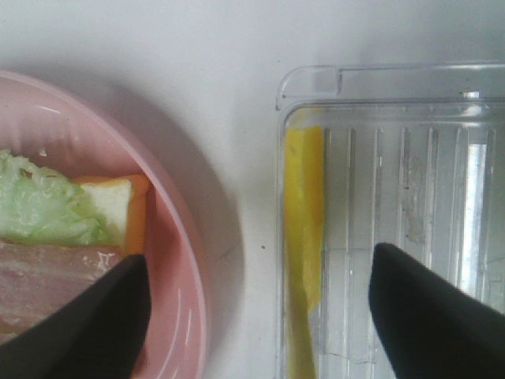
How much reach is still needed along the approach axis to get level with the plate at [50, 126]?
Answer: 8.9 centimetres
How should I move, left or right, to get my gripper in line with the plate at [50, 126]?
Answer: Left
